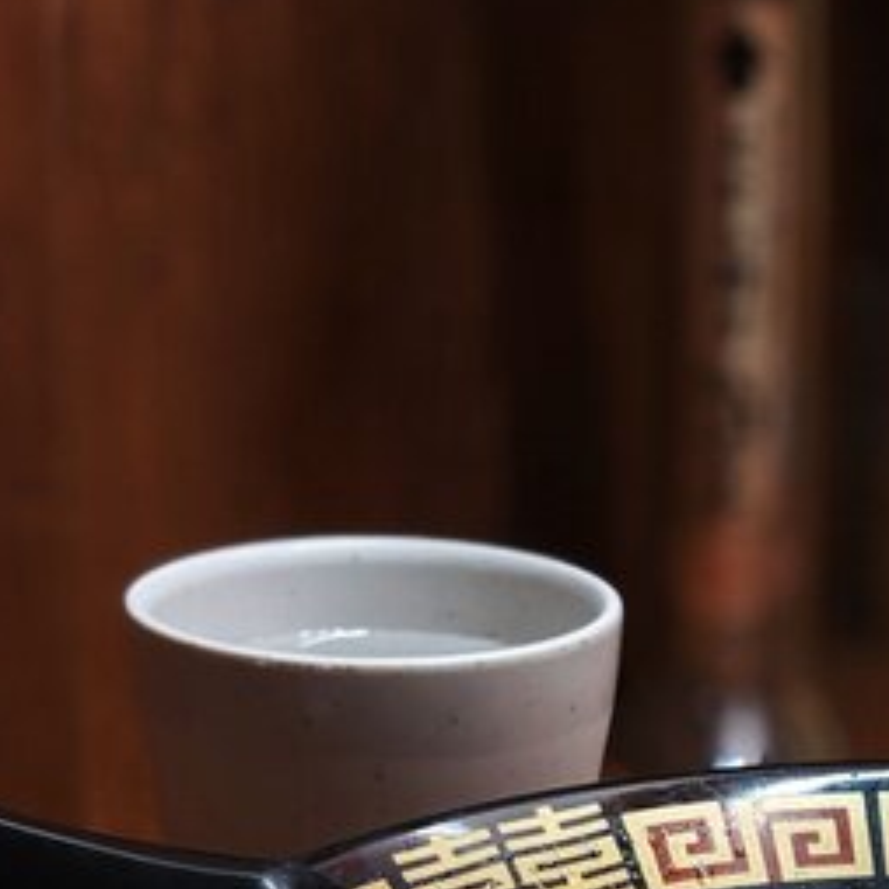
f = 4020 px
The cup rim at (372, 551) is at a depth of 0.634 meters.
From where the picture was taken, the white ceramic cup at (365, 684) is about 0.564 meters away.
